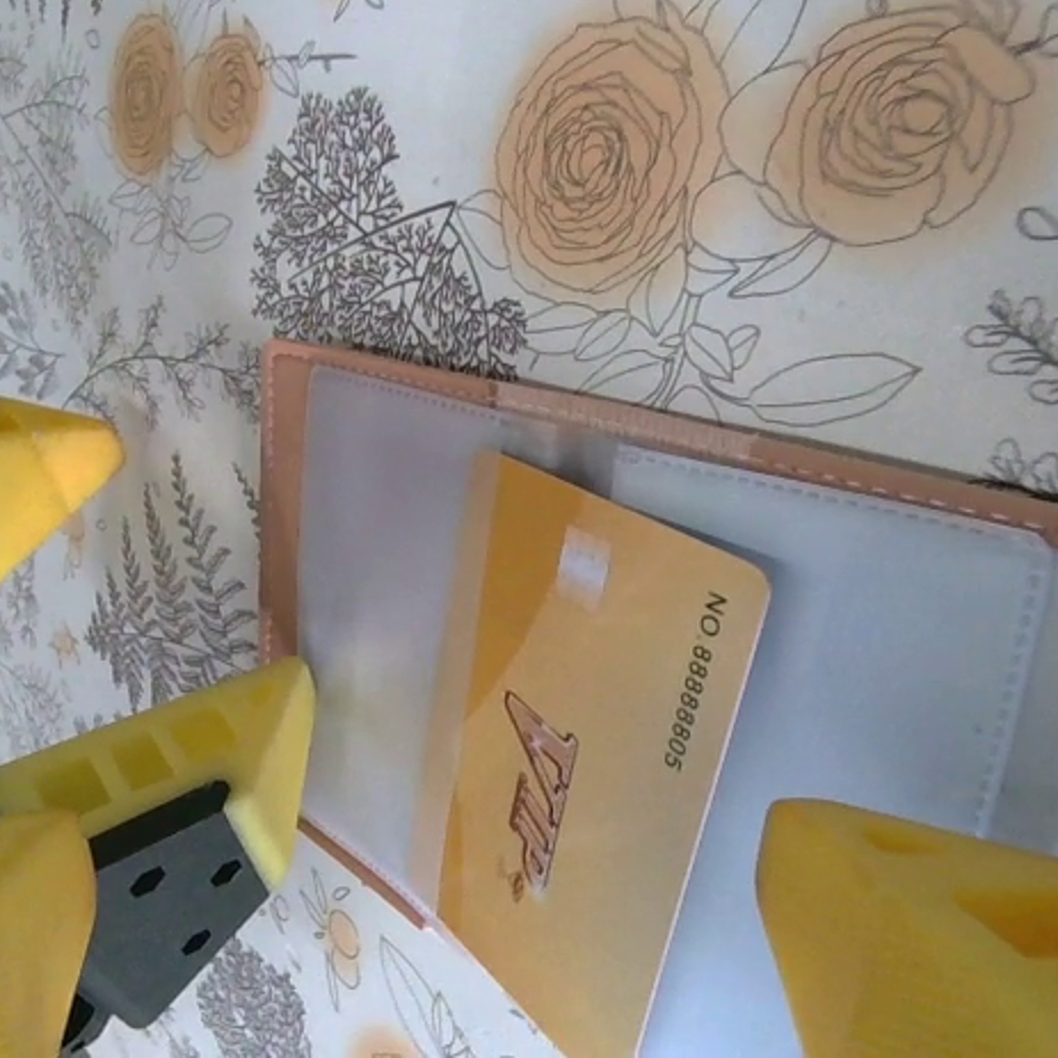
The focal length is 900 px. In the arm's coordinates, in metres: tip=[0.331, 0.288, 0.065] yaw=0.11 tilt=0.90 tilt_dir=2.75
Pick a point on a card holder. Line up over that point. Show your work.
Card holder: pixel (362, 453)
Going straight down, the gripper lands at: (679, 742)
Error right in the picture ≈ -0.071 m
Error up in the picture ≈ 0.042 m
Picture right, in the arm's axes = (cos(yaw), sin(yaw)) = (cos(0.11), sin(0.11)) = (0.994, 0.110)
Picture up, in the arm's axes = (-sin(yaw), cos(yaw)) = (-0.110, 0.994)
Move = error right × picture right + error up × picture up = -0.071 × (0.994, 0.110) + 0.042 × (-0.110, 0.994) = (-0.075, 0.034) m
New position = tip + move = (0.331, 0.288) + (-0.075, 0.034) = (0.256, 0.322) m
Length of the move = √((-0.075)² + 0.034²) = 0.082 m
Lined up before moving (within 0.02 m)? 0.082 ≥ 0.02, so no
